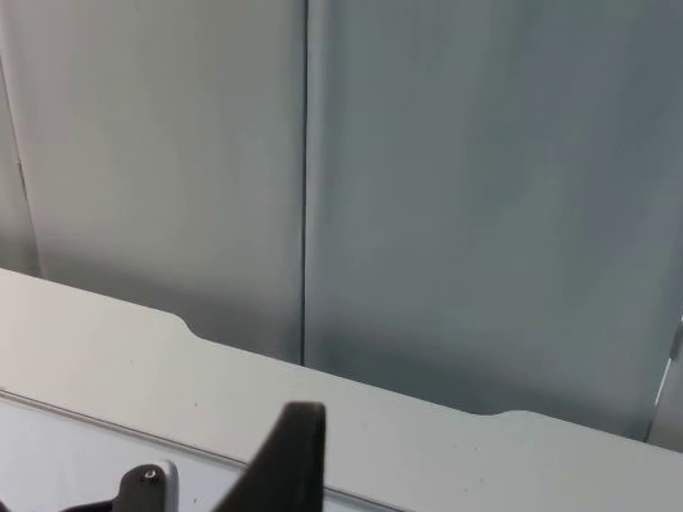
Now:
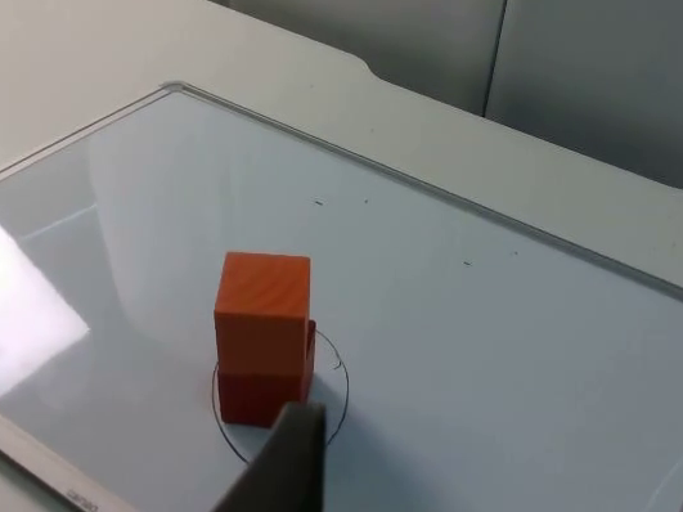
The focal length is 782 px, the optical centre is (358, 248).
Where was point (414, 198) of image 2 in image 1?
hidden
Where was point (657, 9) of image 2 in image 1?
[433, 266]
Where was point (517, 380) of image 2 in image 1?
out of view
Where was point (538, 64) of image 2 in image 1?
[343, 310]
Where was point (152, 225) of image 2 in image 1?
out of view
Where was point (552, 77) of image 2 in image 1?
[358, 320]
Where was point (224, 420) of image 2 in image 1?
out of view
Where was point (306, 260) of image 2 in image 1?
out of view
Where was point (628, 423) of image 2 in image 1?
out of view
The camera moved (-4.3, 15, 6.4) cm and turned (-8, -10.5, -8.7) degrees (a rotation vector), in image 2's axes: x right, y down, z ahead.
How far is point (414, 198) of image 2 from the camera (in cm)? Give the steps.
Match in image 1: hidden, so can't triangulate
Estimated depth ≈ 68.8 cm
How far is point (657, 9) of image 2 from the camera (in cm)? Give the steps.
Match in image 1: (433, 266)
Lens distortion: small
Corrected for the turn = (433, 266) rotated by (8, 10.5, 8.7) degrees = (587, 178)
Parallax in y = 178 − 9 = 169 px
Pixels from centre = 178 − 248 = -70 px
Depth = (focal length × move down − pixels from centre × move ahead) / parallax = (782 × 15 − (-70) × 6.4) / 169 = (11730 − (-448)) / 169 = 12178 / 169 = 72.1 cm
